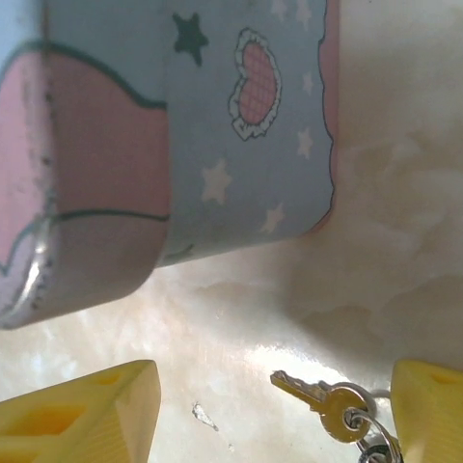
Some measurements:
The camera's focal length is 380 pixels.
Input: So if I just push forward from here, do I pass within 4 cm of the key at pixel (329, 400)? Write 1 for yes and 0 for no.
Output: 1
